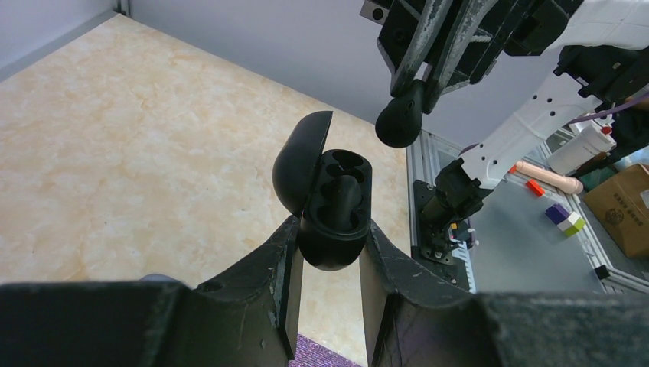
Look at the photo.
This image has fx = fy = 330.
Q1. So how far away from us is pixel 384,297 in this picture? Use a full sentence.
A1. The photo places pixel 384,297 at a depth of 0.068 m.

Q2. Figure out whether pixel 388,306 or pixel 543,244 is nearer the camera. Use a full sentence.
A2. Looking at pixel 543,244 and pixel 388,306, the camera sits closer to pixel 388,306.

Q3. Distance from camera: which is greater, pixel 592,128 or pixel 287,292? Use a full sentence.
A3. Of pixel 592,128 and pixel 287,292, the more remote from the camera is pixel 592,128.

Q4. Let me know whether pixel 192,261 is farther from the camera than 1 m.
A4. No

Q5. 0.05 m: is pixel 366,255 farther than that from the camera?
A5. Yes

